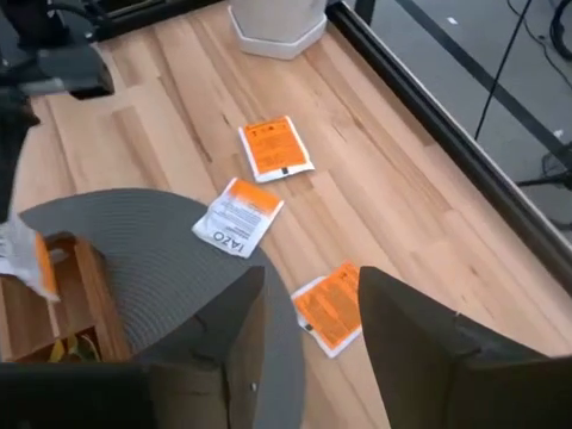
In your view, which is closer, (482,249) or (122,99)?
(482,249)

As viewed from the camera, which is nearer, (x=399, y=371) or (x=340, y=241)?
(x=399, y=371)

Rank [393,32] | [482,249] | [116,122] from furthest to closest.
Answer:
1. [393,32]
2. [116,122]
3. [482,249]

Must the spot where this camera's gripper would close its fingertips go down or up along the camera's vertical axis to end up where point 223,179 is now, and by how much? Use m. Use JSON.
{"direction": "up", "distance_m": 0.058}

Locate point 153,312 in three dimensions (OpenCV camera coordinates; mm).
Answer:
(-124, 91, 355)

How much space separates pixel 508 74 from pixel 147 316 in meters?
1.825

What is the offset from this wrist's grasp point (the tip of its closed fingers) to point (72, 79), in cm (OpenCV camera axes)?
(-14.5, -10.5, 13.3)

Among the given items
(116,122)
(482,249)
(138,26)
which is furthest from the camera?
(138,26)

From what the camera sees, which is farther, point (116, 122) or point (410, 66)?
point (410, 66)

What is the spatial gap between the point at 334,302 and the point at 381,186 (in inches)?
5.53

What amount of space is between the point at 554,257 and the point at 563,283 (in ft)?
0.083

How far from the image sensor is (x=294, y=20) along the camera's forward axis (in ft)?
1.509

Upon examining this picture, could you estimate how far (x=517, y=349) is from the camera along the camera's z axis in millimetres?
62

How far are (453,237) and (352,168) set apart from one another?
12.8cm

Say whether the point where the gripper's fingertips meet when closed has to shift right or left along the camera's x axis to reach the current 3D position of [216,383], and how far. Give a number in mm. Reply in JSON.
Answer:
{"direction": "left", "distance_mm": 18}

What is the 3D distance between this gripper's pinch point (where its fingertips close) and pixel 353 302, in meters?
0.262

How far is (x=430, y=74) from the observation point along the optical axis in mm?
1655

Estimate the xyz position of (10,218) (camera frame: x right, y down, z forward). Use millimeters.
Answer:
(-189, 3, 260)

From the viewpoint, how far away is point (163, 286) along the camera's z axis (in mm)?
366

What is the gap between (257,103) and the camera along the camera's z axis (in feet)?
1.551

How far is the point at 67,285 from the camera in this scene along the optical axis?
361 millimetres

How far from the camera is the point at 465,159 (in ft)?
1.387

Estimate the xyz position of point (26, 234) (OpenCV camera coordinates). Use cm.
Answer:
(-19.1, 1.5, 27.9)

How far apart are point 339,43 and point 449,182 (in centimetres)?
24.4

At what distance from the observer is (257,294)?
0.083 meters

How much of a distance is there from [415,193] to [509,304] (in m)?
0.139

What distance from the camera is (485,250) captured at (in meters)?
0.386
